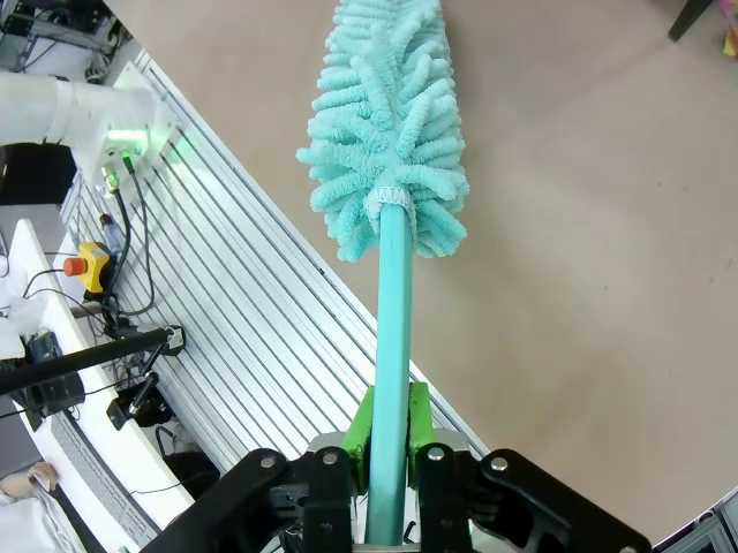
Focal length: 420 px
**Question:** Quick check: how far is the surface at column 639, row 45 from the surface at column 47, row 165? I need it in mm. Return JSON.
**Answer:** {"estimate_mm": 2379}

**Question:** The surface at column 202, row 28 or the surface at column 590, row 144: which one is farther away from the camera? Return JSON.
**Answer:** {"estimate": "surface at column 202, row 28"}

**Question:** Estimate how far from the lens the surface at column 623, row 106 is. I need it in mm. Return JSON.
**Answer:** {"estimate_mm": 275}

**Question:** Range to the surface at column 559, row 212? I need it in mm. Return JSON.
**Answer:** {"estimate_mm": 318}

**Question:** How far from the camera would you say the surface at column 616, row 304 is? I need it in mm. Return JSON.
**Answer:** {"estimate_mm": 306}

